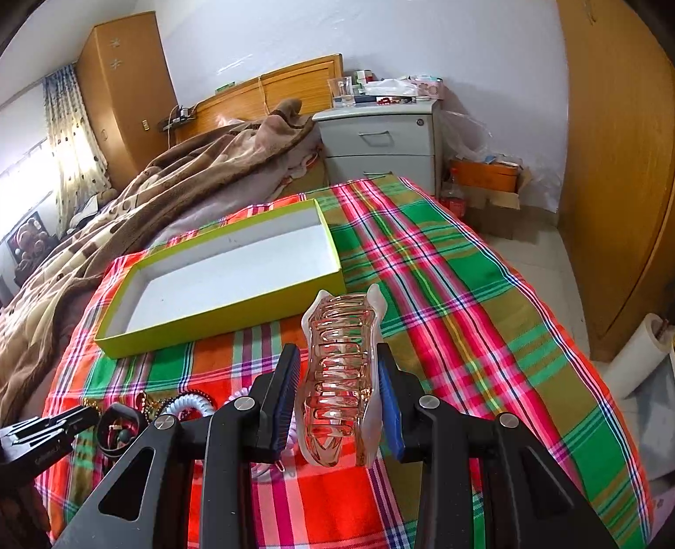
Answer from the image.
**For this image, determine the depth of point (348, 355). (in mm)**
~114 millimeters

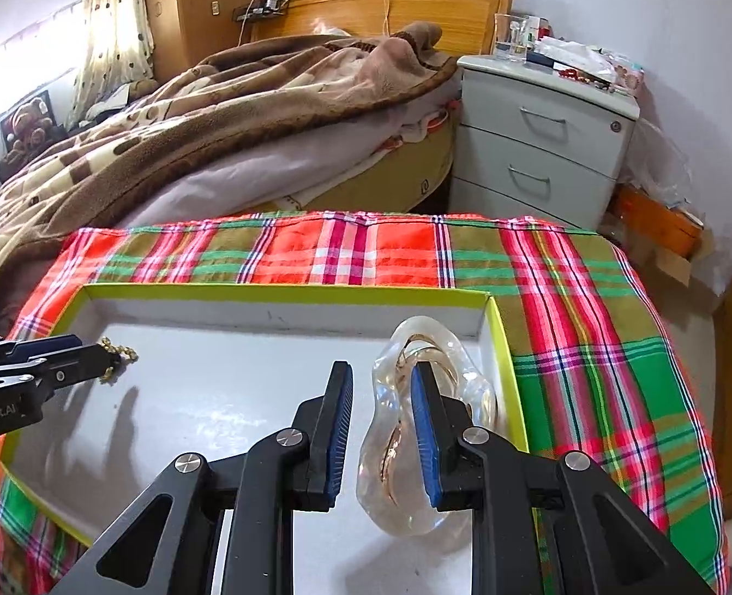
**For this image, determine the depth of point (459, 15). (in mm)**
~769 millimeters

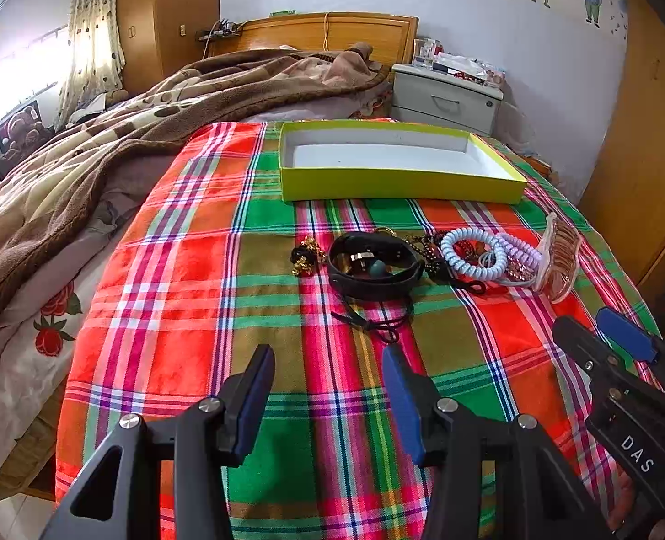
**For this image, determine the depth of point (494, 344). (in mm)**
~154 millimeters

